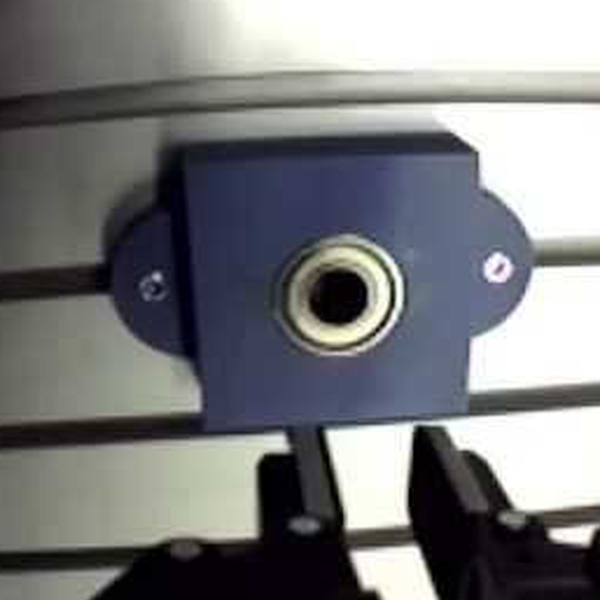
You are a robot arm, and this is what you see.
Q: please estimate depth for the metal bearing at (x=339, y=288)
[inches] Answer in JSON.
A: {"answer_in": 9.1}
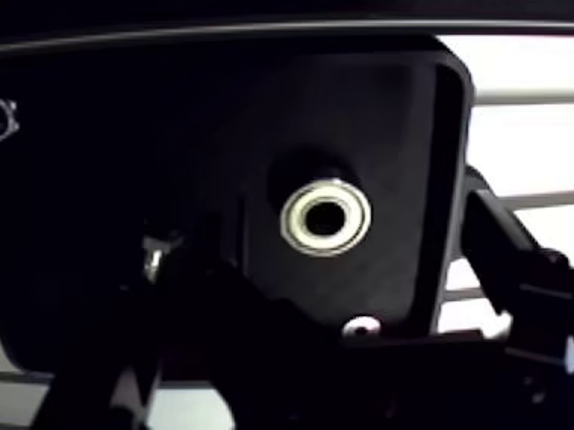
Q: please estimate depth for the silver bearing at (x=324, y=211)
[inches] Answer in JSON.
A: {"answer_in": 8.8}
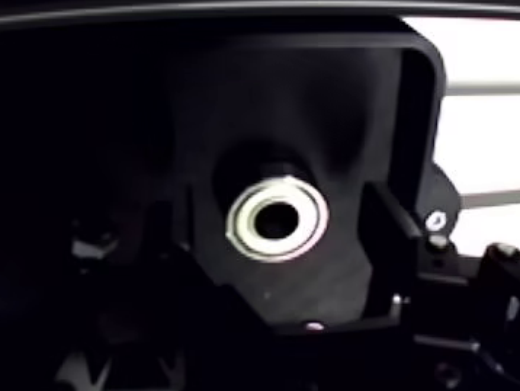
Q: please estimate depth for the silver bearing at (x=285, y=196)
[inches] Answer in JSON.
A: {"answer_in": 7.1}
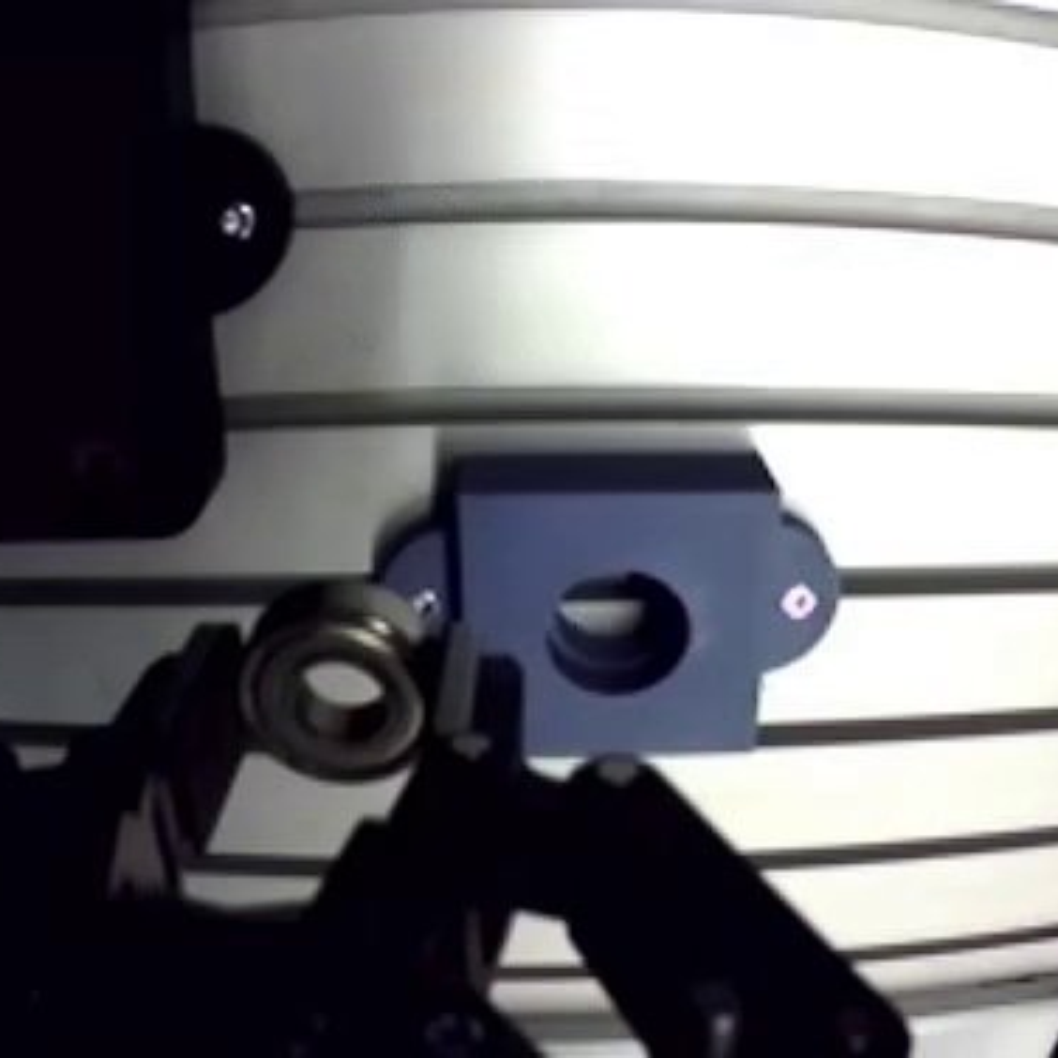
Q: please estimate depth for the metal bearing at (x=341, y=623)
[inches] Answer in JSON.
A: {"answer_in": 6.5}
